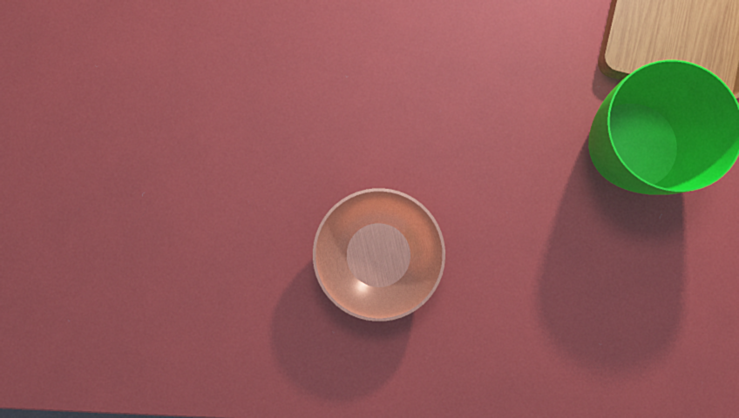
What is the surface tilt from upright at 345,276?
50°.
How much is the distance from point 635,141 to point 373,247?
0.307 meters.
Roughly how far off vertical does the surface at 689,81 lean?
5°.
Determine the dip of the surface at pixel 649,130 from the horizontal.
0°.
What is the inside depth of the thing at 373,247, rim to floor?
0.037 meters.
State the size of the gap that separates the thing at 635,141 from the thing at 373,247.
0.174 meters.
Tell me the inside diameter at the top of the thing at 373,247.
0.126 meters.
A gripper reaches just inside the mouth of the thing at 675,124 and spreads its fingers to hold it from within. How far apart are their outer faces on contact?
0.123 meters.
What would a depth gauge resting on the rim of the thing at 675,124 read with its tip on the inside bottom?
0.083 meters.
